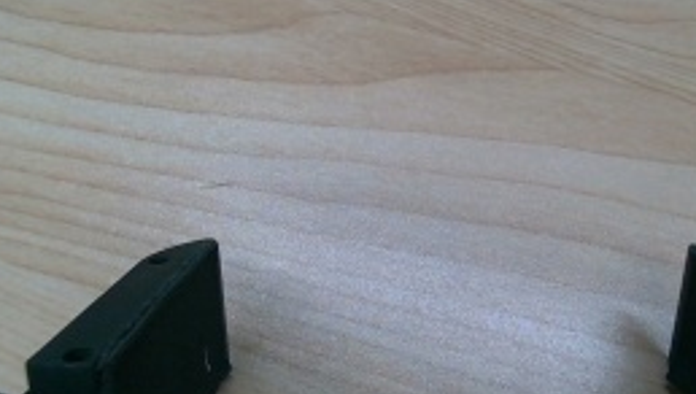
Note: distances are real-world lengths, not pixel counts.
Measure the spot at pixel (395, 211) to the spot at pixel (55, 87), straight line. 8.4 centimeters
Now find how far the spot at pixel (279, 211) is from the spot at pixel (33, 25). 8.4 centimeters
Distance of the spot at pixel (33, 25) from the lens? 15.2 centimeters
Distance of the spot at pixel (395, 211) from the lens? 11.6 centimeters
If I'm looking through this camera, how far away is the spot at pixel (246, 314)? 10.7 centimeters
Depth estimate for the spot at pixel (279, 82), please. 13.7 centimeters
